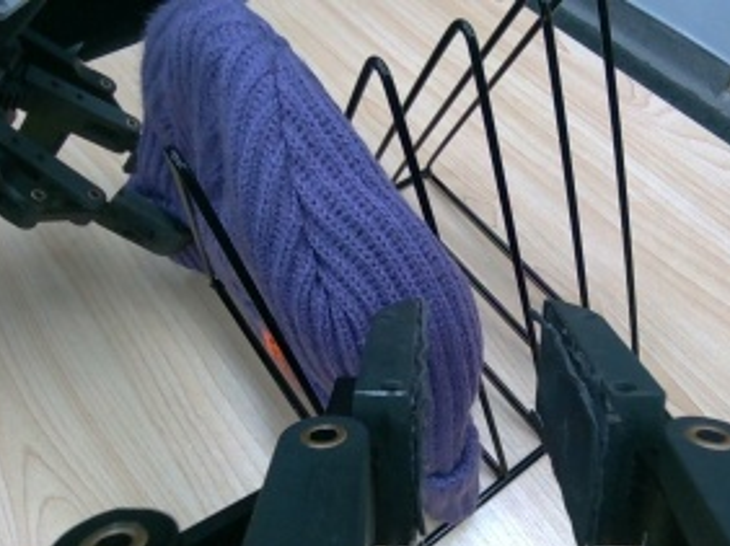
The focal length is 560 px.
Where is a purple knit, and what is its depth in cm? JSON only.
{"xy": [337, 247], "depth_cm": 15.8}
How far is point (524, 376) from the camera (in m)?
0.306
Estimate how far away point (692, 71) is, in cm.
134.3
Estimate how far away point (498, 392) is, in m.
0.302
